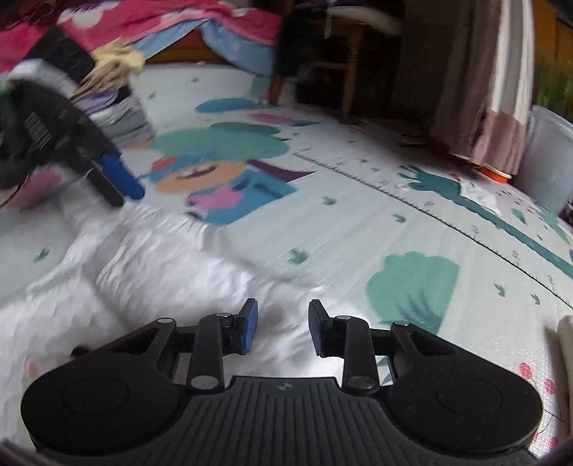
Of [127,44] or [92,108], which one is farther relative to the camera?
[127,44]

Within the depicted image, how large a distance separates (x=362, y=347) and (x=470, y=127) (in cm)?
57.4

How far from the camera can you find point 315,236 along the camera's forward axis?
315 mm

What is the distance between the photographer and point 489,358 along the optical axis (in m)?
0.186

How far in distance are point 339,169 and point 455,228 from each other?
246 mm

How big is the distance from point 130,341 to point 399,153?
2.493 ft

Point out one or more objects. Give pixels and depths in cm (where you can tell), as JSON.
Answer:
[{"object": "curtain", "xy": [484, 90], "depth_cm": 36.7}, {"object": "mat", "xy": [358, 222], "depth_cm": 35.0}, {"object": "wooden chair", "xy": [351, 66], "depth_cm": 78.0}, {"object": "white garment", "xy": [161, 272]}, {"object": "white bin", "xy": [548, 158]}]

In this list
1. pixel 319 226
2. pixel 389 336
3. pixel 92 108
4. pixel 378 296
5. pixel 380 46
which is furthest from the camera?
pixel 380 46

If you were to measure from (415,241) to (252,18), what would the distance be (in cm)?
99.5

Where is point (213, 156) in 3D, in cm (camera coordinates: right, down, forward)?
(-13.3, -16.3, 48.8)

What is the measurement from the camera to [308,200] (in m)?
0.381

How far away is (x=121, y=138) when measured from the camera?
488 millimetres

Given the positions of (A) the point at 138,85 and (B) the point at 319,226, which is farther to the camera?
(A) the point at 138,85

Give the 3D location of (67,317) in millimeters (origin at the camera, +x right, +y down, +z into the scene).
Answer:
(-196, 70, 176)

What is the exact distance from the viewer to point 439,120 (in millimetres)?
651

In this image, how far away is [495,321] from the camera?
0.738 ft

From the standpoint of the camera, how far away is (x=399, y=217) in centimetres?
37.5

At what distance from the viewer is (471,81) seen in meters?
0.390
